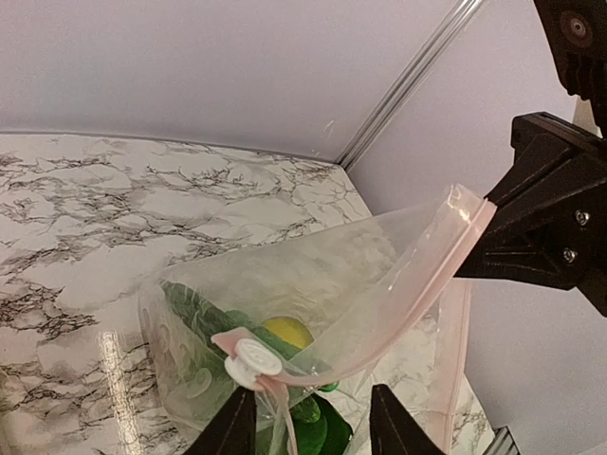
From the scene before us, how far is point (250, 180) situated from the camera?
0.561m

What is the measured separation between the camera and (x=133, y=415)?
0.795ft

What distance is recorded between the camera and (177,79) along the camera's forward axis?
0.452 metres

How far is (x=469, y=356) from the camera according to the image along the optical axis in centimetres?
56.3

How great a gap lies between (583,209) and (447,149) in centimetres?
56.1

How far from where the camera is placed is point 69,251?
0.305m

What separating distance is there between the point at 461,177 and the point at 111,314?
0.625 meters

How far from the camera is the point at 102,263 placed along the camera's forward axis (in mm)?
322

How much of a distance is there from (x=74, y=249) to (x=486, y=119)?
0.703 metres

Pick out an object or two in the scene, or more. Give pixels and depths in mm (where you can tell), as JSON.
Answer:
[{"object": "yellow lemon", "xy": [286, 332]}, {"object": "round white slider", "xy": [251, 360], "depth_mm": 94}]

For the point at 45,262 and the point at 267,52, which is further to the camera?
the point at 267,52

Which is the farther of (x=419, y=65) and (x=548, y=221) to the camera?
(x=419, y=65)

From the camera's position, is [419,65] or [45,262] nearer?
[45,262]

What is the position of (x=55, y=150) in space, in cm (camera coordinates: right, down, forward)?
(-38.5, -12.7, 36.9)

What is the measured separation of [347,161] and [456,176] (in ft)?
0.950

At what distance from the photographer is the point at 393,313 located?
0.100 metres

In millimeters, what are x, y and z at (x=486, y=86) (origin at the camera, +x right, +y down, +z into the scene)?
(350, -291, 523)

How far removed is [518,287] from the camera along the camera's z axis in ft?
1.623
